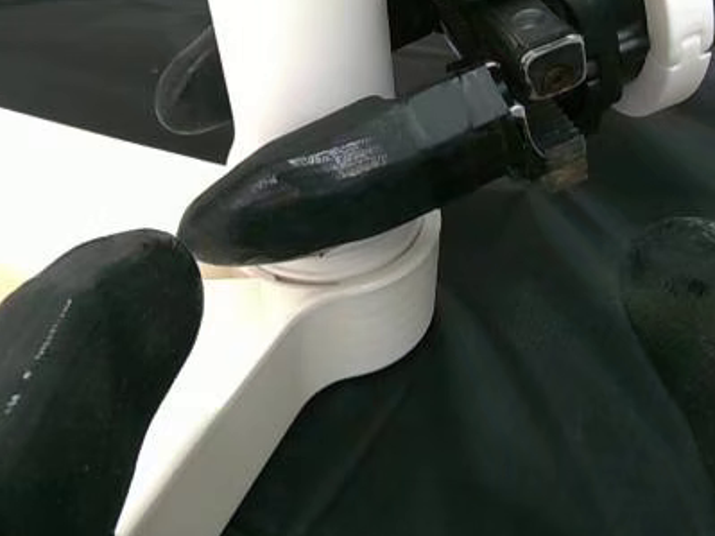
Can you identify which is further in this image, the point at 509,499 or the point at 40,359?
the point at 509,499

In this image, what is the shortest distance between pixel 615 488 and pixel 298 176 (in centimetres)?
11.4

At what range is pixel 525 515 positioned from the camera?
177 mm

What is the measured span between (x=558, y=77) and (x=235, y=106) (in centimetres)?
6.6

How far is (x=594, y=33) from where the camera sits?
13.8 cm

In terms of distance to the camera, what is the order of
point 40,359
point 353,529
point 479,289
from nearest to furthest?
point 40,359 < point 353,529 < point 479,289

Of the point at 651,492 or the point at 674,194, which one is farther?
the point at 674,194

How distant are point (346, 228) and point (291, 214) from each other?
0.034ft

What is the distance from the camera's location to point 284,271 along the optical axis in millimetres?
167

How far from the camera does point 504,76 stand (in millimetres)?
136

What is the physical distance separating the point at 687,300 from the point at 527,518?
10.6 cm

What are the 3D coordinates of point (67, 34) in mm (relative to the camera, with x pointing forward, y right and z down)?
(378, -154, -124)

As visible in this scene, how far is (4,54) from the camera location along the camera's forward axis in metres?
0.37

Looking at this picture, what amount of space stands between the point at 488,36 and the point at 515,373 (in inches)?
3.98

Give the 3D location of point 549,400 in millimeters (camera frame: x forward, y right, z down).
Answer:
(198, 51, 35)

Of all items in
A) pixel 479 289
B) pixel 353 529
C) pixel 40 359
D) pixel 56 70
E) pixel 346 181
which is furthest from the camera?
pixel 56 70

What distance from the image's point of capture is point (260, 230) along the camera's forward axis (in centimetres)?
12.8

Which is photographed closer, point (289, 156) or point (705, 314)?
point (705, 314)

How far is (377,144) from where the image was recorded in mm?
122

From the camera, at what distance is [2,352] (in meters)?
0.07

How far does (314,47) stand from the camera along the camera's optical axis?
0.14 m

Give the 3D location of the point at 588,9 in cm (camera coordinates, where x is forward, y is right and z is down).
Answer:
(13.7, 4.5, -5.0)
